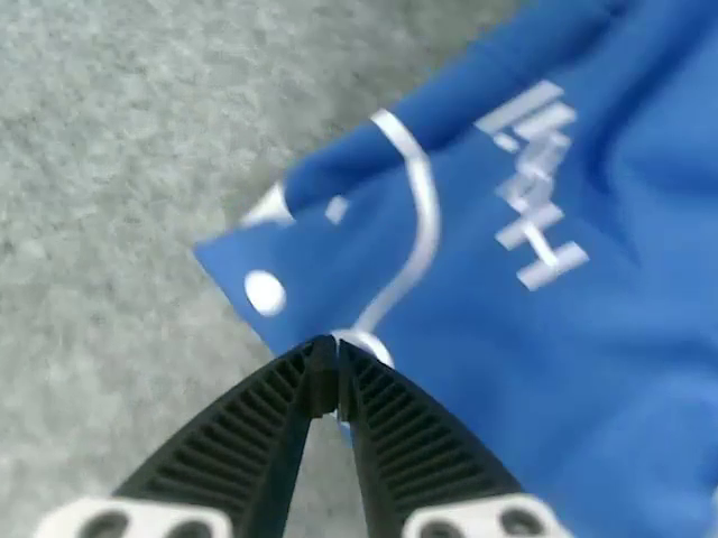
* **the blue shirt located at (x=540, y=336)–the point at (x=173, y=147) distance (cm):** 12.7
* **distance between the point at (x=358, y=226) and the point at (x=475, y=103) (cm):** 4.8
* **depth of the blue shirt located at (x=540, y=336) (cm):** 15.8
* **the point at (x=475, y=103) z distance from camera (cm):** 14.3
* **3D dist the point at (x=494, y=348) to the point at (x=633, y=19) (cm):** 10.3
